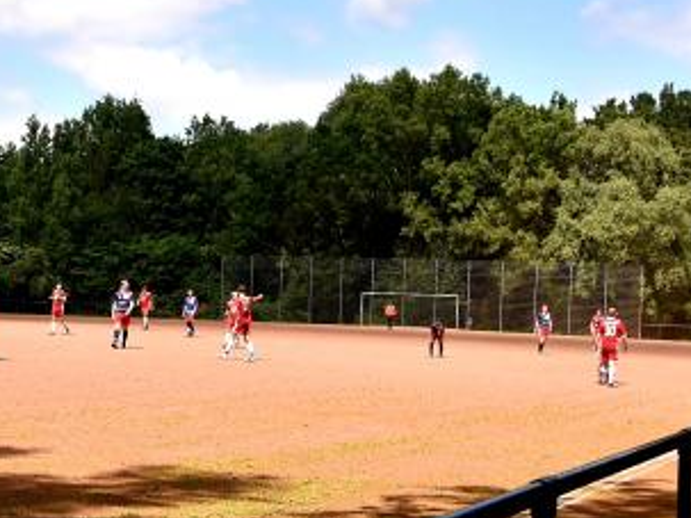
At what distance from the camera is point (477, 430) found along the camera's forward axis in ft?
55.5

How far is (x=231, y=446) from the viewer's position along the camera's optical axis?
14012 mm

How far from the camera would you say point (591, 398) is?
24.0 meters

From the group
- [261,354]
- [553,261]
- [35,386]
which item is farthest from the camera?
[553,261]

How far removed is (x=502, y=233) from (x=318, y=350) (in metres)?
34.0

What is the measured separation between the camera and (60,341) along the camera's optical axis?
4171 centimetres

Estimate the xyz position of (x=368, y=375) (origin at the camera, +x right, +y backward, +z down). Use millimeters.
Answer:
(498, -28116, 2553)

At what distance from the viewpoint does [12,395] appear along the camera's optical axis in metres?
19.6

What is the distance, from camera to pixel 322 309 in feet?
234

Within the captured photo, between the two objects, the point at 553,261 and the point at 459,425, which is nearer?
the point at 459,425

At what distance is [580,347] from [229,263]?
26.1 m

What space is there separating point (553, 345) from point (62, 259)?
1360 inches

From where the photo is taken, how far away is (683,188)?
227 feet

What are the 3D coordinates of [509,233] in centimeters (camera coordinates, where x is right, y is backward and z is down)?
(936, -7427, -141)

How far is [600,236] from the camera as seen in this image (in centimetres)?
6704

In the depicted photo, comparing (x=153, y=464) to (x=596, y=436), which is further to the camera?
(x=596, y=436)

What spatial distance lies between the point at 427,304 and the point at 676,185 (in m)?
15.3

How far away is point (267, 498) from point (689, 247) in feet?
207

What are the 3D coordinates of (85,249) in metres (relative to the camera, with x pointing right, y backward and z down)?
(-16.05, -78.47, -0.58)

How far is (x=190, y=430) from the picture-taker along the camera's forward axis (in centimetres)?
1558

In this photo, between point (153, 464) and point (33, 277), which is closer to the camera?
point (153, 464)

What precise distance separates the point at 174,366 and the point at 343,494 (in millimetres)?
18862

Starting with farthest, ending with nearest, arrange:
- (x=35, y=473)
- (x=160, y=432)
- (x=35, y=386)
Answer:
1. (x=35, y=386)
2. (x=160, y=432)
3. (x=35, y=473)
